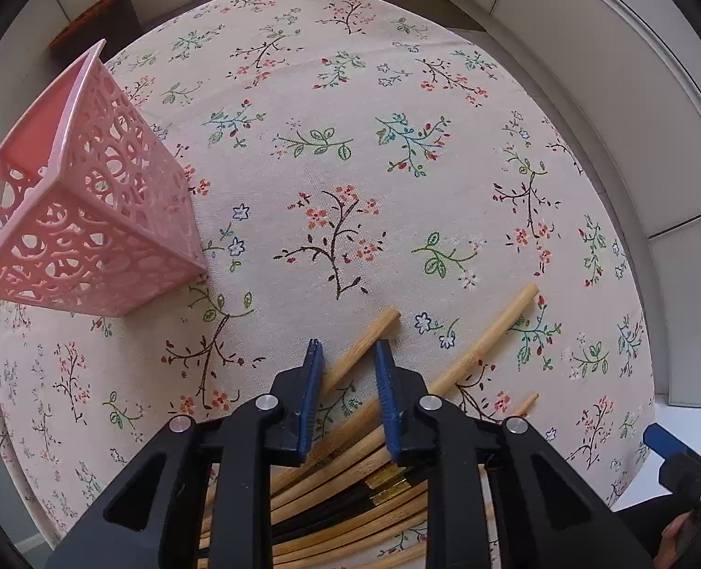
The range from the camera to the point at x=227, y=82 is 5.9 in.
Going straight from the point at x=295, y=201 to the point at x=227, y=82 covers 4.7 in.
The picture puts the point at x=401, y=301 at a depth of 5.2 in.
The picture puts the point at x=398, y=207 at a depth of 5.5 in.
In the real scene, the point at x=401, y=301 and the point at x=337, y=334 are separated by 1.3 in, point to point.
